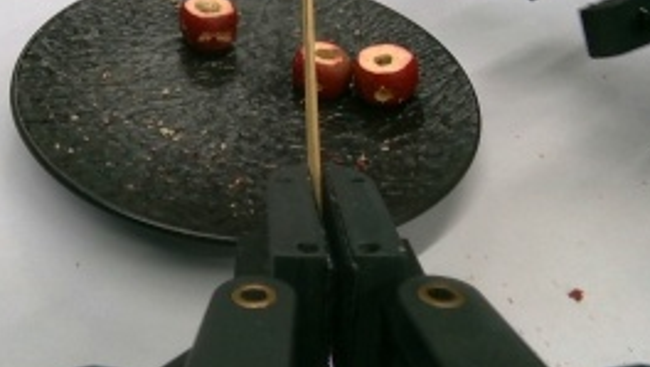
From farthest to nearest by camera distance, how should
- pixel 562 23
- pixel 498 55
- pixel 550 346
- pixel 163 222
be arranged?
pixel 562 23 > pixel 498 55 > pixel 550 346 > pixel 163 222

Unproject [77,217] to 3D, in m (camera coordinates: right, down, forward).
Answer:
(-0.095, 0.013, 0.195)

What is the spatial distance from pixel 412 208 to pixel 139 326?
105 millimetres

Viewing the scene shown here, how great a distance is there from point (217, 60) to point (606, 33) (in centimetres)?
17.2

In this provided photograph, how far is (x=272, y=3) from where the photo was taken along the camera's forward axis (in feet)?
1.008

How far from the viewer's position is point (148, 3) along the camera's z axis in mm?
283

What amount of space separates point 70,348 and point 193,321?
39mm

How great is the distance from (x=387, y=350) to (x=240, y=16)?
257 mm

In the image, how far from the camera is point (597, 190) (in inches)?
10.31

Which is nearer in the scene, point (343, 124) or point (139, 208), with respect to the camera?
point (139, 208)

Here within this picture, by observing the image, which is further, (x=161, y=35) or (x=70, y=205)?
(x=161, y=35)

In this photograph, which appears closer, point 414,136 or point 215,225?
point 215,225

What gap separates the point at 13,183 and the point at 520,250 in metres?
0.206

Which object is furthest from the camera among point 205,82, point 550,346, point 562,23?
point 562,23

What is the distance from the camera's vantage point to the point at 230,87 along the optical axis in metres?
0.256

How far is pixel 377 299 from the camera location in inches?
3.07

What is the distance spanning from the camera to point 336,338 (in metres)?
0.085

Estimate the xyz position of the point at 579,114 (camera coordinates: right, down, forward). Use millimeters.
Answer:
(137, -38, 307)

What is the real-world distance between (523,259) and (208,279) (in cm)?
12.5

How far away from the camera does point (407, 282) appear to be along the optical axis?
0.075 metres

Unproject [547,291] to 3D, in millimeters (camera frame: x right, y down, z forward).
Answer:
(83, 41, 214)

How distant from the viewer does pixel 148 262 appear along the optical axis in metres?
0.188

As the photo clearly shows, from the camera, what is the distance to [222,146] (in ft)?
0.734
